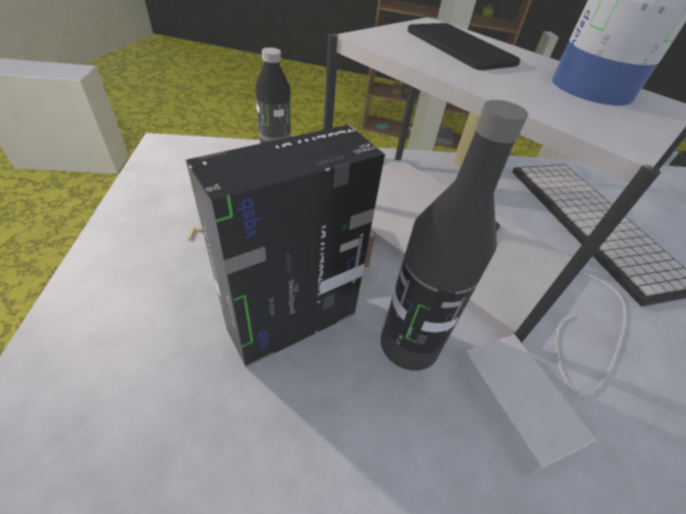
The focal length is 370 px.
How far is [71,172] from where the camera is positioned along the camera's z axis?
1889mm

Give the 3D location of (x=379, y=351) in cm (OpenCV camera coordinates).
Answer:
(4.4, 11.7, 45.6)

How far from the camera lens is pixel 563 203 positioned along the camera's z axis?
689 millimetres

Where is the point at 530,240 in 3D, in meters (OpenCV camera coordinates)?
(0.305, -0.026, 0.604)

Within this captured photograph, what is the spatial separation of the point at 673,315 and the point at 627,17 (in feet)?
1.411

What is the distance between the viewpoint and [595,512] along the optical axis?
35.3 cm

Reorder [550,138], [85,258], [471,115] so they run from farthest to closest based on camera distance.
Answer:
[471,115] > [85,258] > [550,138]

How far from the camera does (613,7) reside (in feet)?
1.128

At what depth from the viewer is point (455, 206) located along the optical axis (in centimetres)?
29.7

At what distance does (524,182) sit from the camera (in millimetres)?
749

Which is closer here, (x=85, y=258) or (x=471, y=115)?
(x=85, y=258)

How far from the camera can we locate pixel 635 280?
56.1cm

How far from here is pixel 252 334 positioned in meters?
0.390

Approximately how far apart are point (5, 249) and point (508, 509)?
1916 millimetres

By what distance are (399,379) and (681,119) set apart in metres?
0.403

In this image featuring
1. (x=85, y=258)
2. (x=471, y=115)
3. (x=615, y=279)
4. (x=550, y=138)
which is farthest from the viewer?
(x=471, y=115)

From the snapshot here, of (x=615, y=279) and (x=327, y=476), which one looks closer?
(x=327, y=476)

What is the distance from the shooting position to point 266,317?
38.3 centimetres

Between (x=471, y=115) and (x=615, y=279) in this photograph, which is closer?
(x=615, y=279)

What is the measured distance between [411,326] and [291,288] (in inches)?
5.13

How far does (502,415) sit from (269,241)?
1.000 feet

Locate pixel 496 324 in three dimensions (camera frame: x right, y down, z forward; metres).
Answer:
(0.204, 0.090, 0.492)

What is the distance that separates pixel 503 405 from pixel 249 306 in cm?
28.5
